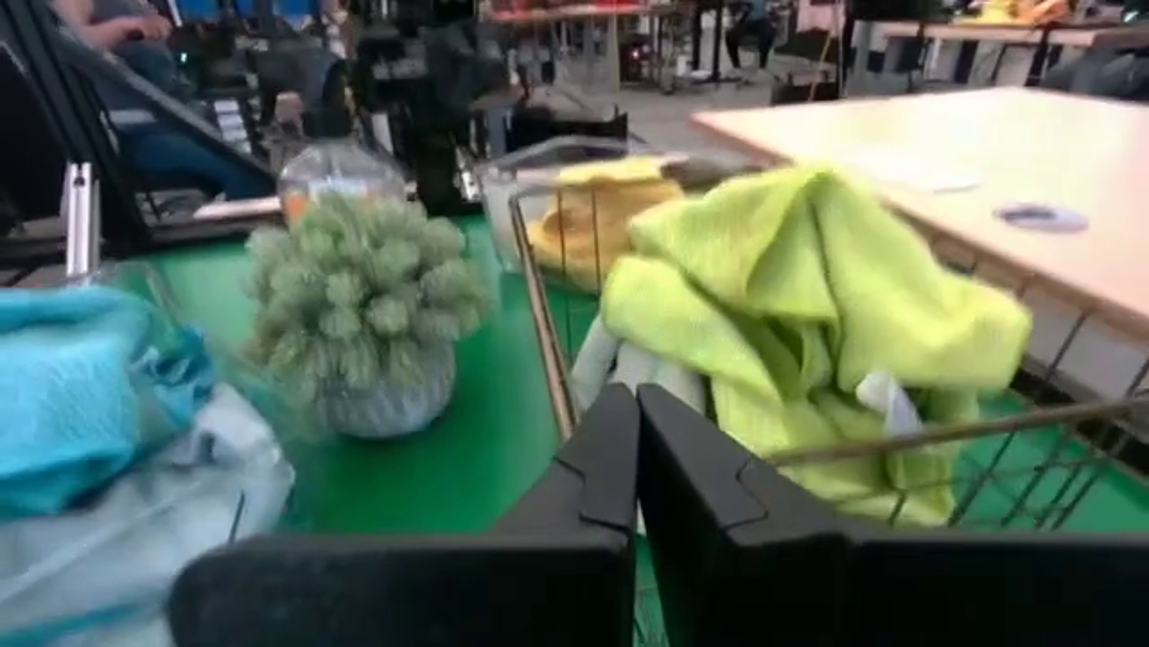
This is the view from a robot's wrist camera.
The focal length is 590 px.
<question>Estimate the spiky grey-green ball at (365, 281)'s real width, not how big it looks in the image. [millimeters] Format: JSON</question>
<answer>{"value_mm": 125}</answer>
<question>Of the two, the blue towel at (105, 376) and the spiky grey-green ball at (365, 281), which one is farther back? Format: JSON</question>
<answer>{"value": "spiky grey-green ball"}</answer>
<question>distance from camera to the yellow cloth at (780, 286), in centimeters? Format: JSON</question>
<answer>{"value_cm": 25.2}</answer>
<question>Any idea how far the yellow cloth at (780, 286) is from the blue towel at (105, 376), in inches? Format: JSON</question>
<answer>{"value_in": 10.7}</answer>
